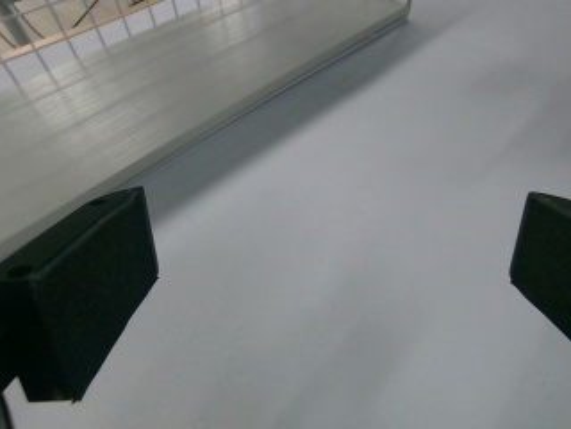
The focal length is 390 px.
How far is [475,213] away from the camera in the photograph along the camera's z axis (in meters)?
0.225

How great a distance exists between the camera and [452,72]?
1.040ft

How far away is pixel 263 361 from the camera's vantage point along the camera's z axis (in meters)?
0.180

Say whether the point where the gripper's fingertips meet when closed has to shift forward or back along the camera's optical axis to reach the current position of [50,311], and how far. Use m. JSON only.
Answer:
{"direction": "back", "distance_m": 0.048}

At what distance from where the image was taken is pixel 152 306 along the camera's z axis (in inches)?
7.97

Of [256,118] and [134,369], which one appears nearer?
[134,369]

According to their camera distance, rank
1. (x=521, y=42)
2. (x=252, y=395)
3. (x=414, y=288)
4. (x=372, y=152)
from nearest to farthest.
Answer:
(x=252, y=395) < (x=414, y=288) < (x=372, y=152) < (x=521, y=42)

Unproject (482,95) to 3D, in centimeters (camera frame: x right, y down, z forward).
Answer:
(15.5, -9.4, 29.6)

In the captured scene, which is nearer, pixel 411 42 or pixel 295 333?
pixel 295 333

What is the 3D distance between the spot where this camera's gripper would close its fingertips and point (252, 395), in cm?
10.3

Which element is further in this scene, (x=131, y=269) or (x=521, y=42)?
(x=521, y=42)

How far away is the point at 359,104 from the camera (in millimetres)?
297

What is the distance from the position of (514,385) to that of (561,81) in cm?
26.1

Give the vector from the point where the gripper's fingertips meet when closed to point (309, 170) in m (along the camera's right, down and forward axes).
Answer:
(0.000, -0.031, 0.146)

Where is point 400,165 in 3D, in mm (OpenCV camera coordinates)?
(77, -33, 254)

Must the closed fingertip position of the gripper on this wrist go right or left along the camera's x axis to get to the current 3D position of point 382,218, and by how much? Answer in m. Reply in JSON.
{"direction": "right", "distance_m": 0.042}

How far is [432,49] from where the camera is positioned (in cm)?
34.0

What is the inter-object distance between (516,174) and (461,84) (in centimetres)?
10.1

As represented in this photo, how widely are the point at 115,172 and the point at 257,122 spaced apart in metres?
0.105

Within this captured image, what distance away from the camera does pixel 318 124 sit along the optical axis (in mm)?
285

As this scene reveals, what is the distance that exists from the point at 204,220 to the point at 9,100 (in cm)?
19.7

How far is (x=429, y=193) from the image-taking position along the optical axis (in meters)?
0.237

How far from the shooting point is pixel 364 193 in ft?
0.789

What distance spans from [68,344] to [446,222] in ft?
0.672

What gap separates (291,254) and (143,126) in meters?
0.144

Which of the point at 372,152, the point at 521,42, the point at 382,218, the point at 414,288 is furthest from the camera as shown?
the point at 521,42

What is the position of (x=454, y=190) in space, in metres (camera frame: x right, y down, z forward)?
(0.106, -0.015, 0.238)
